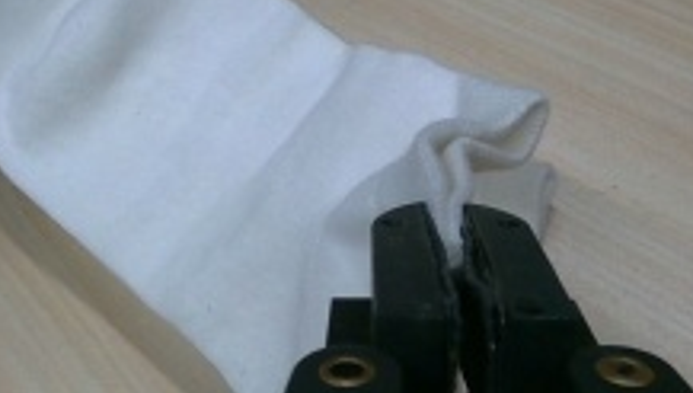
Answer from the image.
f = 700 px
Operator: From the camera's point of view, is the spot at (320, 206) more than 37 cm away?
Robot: nope
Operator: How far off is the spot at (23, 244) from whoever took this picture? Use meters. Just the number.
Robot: 0.200
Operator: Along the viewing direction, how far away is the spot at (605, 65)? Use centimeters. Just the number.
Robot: 19.4
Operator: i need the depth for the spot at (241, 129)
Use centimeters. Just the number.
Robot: 17.8
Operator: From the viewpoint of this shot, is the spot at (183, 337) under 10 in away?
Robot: yep
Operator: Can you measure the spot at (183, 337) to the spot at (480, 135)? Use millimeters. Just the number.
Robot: 92
